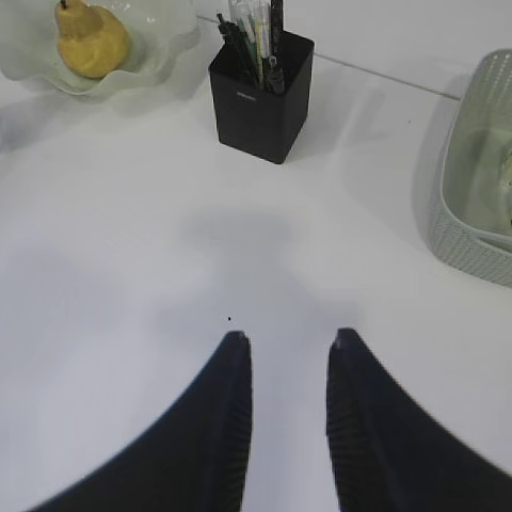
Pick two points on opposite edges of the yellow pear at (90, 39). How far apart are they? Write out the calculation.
Real size ~ 7.0 cm
Edge pixels: (59, 39), (129, 39)
Apparent size = 129 - 59 = 70 px
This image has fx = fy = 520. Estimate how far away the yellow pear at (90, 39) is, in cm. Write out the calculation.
Distance = focal length * real size / apparent size = 520 * 7.0 / 70 = 52.0 cm
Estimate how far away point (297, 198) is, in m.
0.52
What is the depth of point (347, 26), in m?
0.63
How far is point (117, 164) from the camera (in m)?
0.54
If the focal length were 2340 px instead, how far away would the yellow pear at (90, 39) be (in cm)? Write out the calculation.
Distance = focal length * real size / apparent size = 2340 * 7.0 / 70 = 234.0 cm
